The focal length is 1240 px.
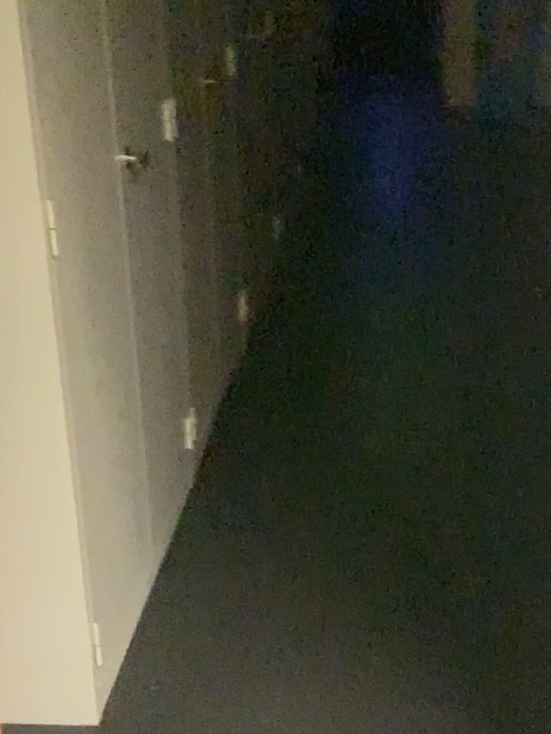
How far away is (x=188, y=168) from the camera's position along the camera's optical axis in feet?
11.0

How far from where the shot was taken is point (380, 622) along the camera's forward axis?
2637mm

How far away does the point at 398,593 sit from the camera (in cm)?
274

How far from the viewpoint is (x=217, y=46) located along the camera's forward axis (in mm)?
3688

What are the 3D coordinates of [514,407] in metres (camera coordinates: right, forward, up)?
(0.71, 3.65, -0.12)

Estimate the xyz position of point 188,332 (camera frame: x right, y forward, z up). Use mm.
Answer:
(-230, 3314, 93)

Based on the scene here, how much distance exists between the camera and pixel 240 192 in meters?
4.08

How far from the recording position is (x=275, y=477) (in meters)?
3.30

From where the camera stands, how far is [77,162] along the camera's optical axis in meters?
2.26

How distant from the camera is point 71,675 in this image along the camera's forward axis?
7.71 ft

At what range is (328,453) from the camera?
135 inches

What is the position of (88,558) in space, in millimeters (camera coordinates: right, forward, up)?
(-347, 2346, -359)
